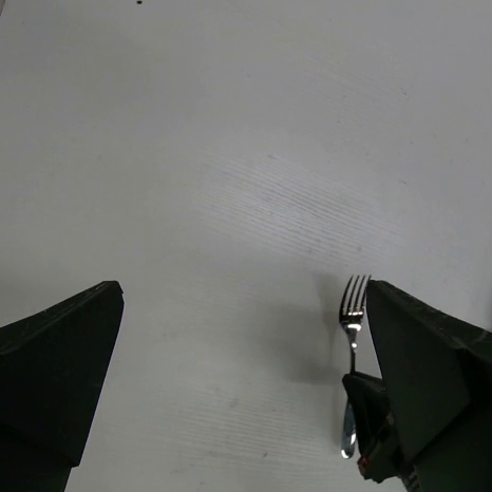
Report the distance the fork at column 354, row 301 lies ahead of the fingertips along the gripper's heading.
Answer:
around 14.0 centimeters
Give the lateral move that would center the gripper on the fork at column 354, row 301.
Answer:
10.6 centimeters to the right
